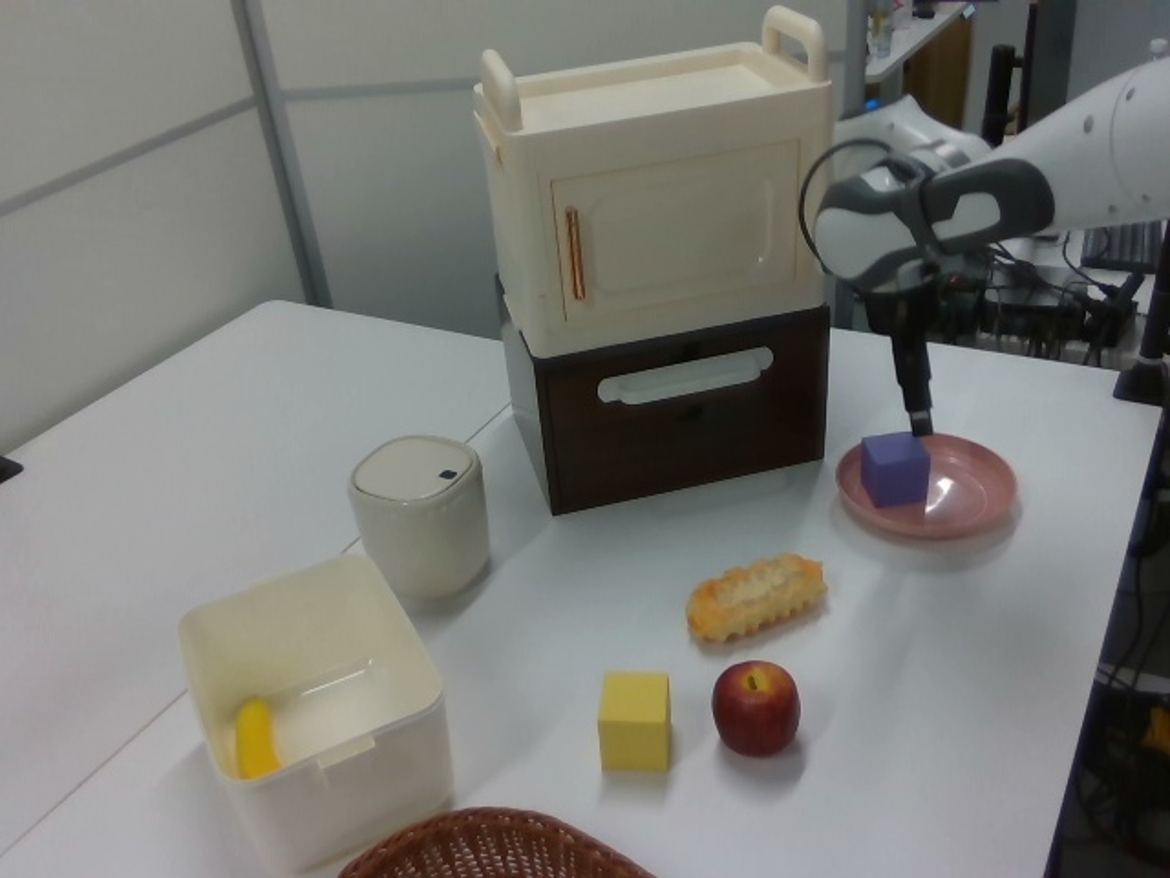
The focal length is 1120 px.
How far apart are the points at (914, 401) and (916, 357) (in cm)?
4.8
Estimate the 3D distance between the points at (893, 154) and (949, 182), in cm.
18.8
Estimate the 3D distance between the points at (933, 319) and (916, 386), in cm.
7.3
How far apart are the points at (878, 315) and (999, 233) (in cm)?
30.0
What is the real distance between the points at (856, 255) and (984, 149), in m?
0.154
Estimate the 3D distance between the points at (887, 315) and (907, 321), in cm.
2.1
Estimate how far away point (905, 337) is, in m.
1.140
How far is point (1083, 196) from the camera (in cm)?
79.6
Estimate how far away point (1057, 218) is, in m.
0.816
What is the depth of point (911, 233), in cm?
91.2
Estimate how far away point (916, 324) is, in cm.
113.3
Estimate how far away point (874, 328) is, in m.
1.158
